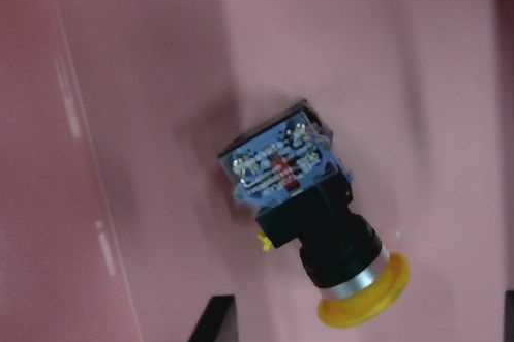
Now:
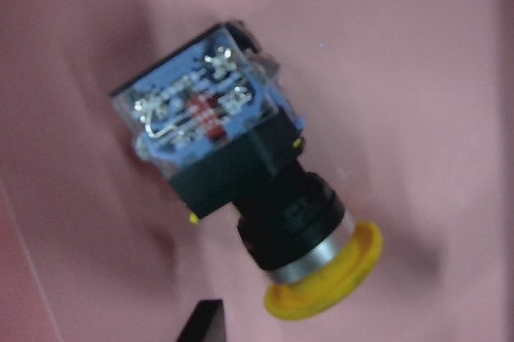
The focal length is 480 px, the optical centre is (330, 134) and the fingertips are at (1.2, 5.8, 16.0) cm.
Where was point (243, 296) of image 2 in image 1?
[295, 307]
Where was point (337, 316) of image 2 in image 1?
[374, 326]
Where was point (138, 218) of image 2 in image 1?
[214, 244]
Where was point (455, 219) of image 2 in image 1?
[466, 252]
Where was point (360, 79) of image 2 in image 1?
[393, 142]
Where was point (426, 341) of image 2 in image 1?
out of view
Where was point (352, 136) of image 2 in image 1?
[386, 186]
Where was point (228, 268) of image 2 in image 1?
[283, 285]
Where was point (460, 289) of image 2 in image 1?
[470, 309]
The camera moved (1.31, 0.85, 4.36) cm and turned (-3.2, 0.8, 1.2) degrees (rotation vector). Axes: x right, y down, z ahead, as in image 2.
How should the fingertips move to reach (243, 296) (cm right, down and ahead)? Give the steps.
Same point in image 1: (295, 307)
Lens distortion: small
Without the rotation = (295, 307) rotated by (3.2, -0.8, -1.2) degrees = (292, 278)
Parallax in x = 292 - 243 = 49 px
Pixels from centre = 292 - 330 = -38 px
Depth = (focal length × move right - pixels from centre × move ahead) / parallax = (480 × 1.31 - (-38) × 4.36) / 49 = (628.8 - (-165.68)) / 49 = 794.48 / 49 = 16.2 cm
Right of the camera = (x - centre x) × depth / focal length = (243 - 330) × 16.2 / 480 = -2.9 cm
Down from the camera = (y - centre y) × depth / focal length = (296 - 134) × 16.2 / 480 = 5.5 cm
From the fingertips = (right, down, depth) - fingertips = (-2.9, 5.5, 16.2) - (1.2, 5.8, 16.0) = (-4.1, -0.3, 0.2) cm
Is that point where the fingertips would close? maybe
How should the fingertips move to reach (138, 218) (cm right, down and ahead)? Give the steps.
Same point in image 1: (214, 244)
Lens distortion: small
Without the rotation = (214, 244) rotated by (3.2, -0.8, -1.2) degrees = (210, 219)
Parallax in x = 210 - 138 = 72 px
Pixels from centre = 210 - 330 = -120 px
Depth = (focal length × move right - pixels from centre × move ahead) / parallax = (480 × 1.31 - (-120) × 4.36) / 72 = (628.8 - (-523.2)) / 72 = 1152 / 72 = 16.0 cm
Right of the camera = (x - centre x) × depth / focal length = (138 - 330) × 16.0 / 480 = -6.4 cm
Down from the camera = (y - centre y) × depth / focal length = (218 - 134) × 16.0 / 480 = 2.8 cm
From the fingertips = (right, down, depth) - fingertips = (-6.4, 2.8, 16.0) - (1.2, 5.8, 16.0) = (-7.6, -3.0, 0.0) cm
Is that point where the fingertips would close? no
